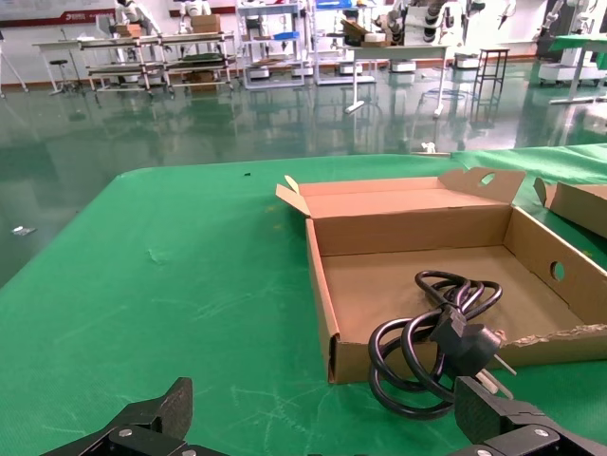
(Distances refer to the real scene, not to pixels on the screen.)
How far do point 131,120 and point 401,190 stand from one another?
12.974 ft

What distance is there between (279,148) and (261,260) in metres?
2.494

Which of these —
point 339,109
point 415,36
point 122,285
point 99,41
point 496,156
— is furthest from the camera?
point 99,41

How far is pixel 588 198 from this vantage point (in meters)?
0.460

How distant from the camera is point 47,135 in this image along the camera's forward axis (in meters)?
3.593

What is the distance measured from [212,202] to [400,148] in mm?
2398

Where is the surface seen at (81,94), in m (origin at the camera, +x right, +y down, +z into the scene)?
(-3.039, -1.817, 5.092)

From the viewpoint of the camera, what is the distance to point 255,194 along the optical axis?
2.073ft

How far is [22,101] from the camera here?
4.863m

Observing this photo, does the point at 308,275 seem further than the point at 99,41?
No

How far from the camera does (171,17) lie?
4838mm

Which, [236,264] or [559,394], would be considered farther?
[236,264]

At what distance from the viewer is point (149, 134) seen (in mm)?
3430

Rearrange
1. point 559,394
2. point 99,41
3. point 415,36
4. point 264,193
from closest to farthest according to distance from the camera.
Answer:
point 559,394, point 264,193, point 415,36, point 99,41

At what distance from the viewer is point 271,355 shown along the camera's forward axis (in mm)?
323

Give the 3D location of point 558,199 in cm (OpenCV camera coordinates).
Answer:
(35.7, -3.6, 51.2)

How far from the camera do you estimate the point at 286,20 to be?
15.012 ft

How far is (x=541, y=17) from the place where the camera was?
4.760 metres

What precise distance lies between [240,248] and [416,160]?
1.425 ft

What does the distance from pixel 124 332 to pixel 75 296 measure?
0.101 metres

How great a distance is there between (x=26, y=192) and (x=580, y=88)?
212.30 inches

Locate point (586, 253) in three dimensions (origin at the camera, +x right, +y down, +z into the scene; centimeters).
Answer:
(34.7, 3.3, 44.7)

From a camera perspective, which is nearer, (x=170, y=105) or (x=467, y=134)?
(x=467, y=134)
